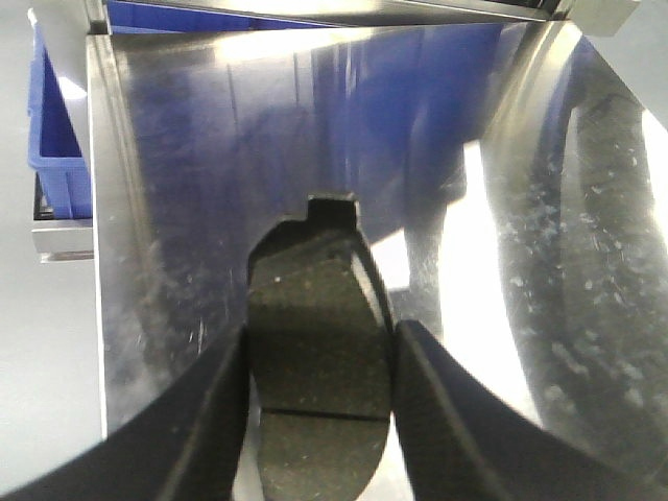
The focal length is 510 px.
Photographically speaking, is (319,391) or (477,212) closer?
(319,391)

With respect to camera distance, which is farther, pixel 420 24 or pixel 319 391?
pixel 420 24

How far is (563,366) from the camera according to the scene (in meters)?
0.396

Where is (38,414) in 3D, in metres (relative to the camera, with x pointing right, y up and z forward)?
(-0.576, -0.378, 1.055)

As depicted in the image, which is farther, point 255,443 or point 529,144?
point 529,144

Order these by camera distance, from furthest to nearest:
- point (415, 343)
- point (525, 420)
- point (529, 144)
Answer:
point (529, 144)
point (415, 343)
point (525, 420)

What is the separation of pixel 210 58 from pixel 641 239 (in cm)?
46.2

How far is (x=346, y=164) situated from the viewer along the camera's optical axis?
1.600 ft

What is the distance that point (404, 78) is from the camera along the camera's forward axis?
58.0 cm

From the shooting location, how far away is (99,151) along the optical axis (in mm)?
448

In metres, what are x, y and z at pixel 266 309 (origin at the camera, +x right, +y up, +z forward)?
(-0.012, -0.018, 0.115)

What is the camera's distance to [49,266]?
4.018 feet

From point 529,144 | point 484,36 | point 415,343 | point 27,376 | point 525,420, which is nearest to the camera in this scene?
point 525,420

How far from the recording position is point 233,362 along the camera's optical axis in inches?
4.25

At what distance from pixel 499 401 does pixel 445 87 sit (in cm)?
54.1

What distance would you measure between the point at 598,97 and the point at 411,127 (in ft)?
0.814

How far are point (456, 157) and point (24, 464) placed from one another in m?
1.006

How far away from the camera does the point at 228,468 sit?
0.324 ft

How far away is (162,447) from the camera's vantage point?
0.232 ft

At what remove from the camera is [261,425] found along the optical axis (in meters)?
0.129

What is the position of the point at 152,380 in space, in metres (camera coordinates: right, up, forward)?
(-0.112, -0.100, 0.344)

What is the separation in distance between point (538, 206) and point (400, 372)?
421mm

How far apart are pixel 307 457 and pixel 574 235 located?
1.377 ft
